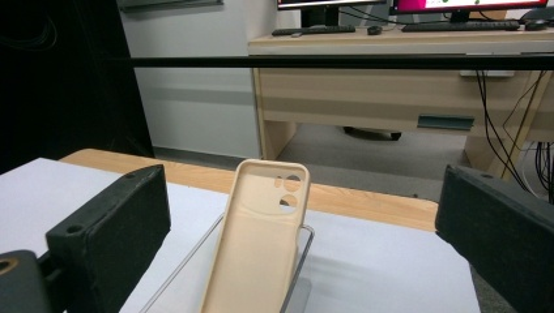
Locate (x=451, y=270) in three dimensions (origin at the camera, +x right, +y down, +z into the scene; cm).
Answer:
(18.6, 12.2, 29.8)

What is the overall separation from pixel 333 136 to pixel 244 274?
6.191 ft

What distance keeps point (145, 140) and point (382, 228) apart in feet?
5.008

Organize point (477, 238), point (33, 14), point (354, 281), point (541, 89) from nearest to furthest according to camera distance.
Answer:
point (477, 238) < point (354, 281) < point (541, 89) < point (33, 14)

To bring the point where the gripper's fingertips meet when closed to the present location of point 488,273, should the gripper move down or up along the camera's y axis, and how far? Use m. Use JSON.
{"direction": "down", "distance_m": 0.024}

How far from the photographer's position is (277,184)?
0.972 feet

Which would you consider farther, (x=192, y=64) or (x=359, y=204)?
(x=192, y=64)

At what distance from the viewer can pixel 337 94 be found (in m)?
1.367

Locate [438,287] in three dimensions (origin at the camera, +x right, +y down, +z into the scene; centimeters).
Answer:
(16.2, 13.2, 28.2)

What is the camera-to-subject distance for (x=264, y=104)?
5.087 ft

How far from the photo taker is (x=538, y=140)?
1.128 m

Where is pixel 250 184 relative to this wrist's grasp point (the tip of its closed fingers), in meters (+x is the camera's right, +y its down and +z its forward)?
(-0.036, 0.024, 0.190)

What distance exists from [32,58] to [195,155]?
36.72 inches

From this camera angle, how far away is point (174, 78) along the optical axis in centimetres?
165.1

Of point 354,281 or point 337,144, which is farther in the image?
point 337,144

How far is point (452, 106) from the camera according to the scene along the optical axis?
1200mm

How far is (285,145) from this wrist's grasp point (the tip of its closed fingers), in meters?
1.860

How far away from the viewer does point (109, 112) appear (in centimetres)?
148.2

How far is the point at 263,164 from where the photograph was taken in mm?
300

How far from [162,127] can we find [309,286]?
1784 mm

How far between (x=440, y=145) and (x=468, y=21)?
78.7 centimetres

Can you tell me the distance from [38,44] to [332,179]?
1.547 metres

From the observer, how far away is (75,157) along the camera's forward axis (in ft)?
2.180

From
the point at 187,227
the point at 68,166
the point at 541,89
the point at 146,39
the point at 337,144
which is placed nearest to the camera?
the point at 187,227

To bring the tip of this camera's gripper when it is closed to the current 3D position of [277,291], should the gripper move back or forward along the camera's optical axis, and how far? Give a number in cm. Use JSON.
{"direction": "forward", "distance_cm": 14.0}

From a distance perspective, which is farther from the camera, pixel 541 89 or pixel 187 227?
pixel 541 89

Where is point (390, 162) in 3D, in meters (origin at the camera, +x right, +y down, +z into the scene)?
(0.685, 0.038, 1.707)
